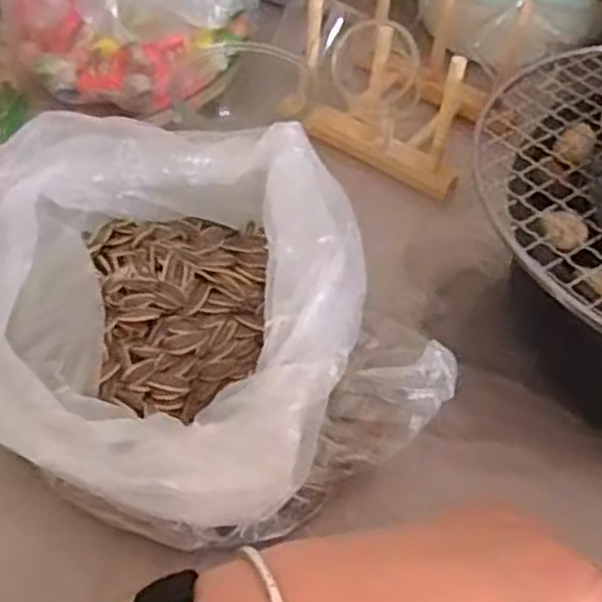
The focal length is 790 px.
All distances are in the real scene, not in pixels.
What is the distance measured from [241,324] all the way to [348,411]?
72mm

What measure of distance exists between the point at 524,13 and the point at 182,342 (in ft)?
1.114

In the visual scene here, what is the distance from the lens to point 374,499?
40.4cm

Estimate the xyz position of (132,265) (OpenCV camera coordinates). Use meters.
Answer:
(-0.091, -0.019, 0.425)

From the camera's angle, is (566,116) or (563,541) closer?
(563,541)

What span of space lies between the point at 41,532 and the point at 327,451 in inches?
5.42

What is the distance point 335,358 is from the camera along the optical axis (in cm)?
36.4

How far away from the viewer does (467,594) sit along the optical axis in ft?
0.986

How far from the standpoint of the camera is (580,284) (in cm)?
37.4

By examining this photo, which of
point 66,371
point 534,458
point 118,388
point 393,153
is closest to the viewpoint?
point 66,371

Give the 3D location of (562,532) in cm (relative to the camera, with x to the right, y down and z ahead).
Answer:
(13.3, 11.8, 40.3)

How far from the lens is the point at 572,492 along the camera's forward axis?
42.0cm

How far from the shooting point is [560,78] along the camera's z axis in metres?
0.490

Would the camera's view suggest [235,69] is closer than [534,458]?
No

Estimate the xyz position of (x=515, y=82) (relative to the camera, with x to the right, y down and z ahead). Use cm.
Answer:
(13.2, -13.4, 48.5)

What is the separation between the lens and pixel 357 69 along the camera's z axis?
55.1cm

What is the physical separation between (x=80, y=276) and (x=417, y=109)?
0.293 m

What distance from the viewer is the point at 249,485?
0.328 m

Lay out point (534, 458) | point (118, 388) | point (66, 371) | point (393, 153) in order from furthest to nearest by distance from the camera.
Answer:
point (393, 153), point (534, 458), point (118, 388), point (66, 371)

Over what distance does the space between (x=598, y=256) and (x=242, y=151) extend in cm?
18.8

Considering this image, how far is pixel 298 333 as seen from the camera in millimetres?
365

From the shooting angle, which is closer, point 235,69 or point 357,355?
point 357,355
